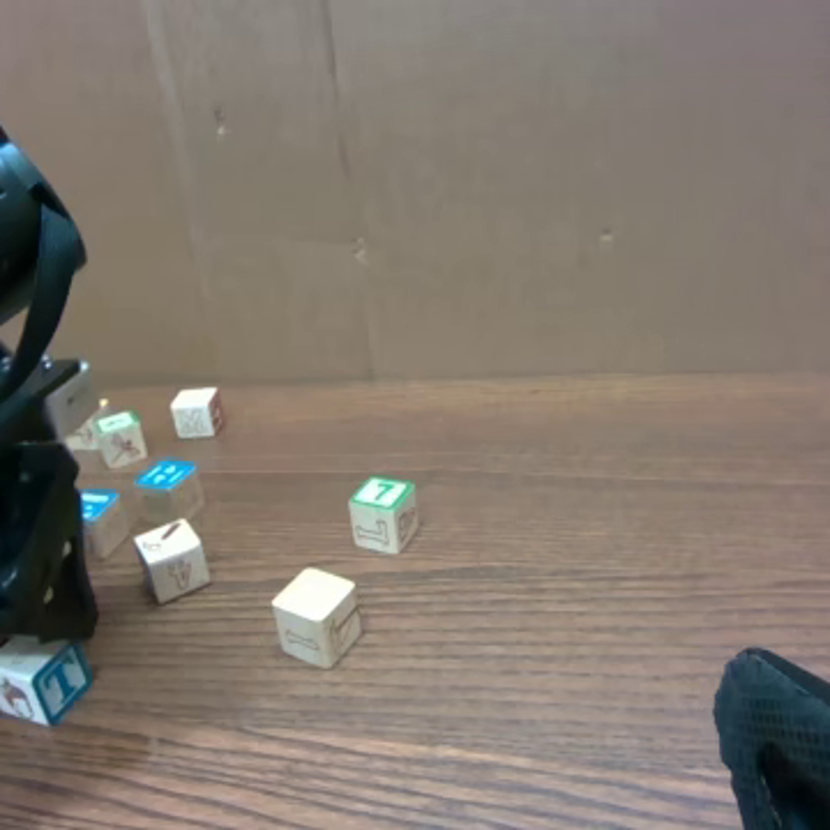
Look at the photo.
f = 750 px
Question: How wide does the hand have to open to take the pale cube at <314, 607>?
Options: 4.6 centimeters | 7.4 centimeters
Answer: 4.6 centimeters

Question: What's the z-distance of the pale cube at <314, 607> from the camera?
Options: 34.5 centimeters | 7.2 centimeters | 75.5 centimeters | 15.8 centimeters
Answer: 34.5 centimeters

